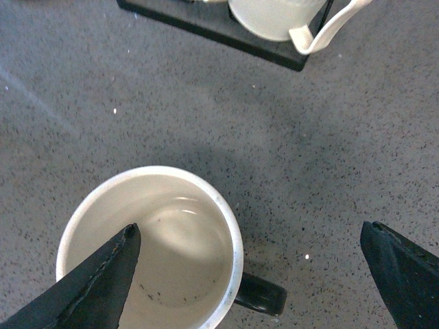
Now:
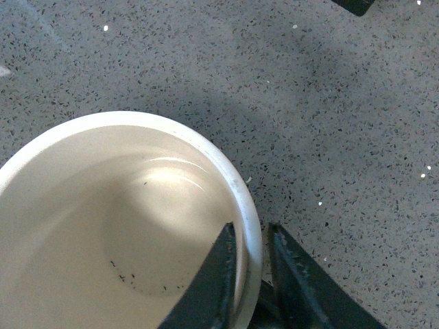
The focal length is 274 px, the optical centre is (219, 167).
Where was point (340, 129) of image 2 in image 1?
[300, 155]
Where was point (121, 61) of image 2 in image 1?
[129, 132]
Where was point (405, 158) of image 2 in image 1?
[354, 168]
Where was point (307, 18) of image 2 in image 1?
[261, 79]
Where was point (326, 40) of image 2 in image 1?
[277, 92]
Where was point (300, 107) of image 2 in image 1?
[267, 144]
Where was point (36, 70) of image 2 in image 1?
[67, 150]
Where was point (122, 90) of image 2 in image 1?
[132, 153]
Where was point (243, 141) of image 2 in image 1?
[228, 176]
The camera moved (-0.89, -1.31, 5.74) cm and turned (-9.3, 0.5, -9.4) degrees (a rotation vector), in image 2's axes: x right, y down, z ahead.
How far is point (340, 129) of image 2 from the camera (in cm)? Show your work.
Match in image 1: (300, 155)
Lens distortion: small
Corrected for the turn = (300, 155) rotated by (9.3, -0.5, 9.4) degrees = (303, 124)
Shift in x = 303 - 340 = -37 px
Pixels from centre = 303 - 219 = 84 px
Depth = (focal length * move right - pixels from centre * move ahead) / shift = (274 * (-0.89) - 84 * 5.74) / (-37) = (-243.86 - 482.16) / (-37) = -726.02 / (-37) = 19.6 cm
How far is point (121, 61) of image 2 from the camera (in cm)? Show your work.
Match in image 1: (129, 132)
Lens distortion: small
Corrected for the turn = (129, 132) rotated by (9.3, -0.5, 9.4) degrees = (134, 70)
Shift in x = 134 - 121 = 13 px
Pixels from centre = 134 - 219 = -85 px
Depth = (focal length * move right - pixels from centre * move ahead) / shift = (274 * (-0.89) - (-85) * 5.74) / 13 = (-243.86 - (-487.9)) / 13 = 244.04 / 13 = 18.8 cm
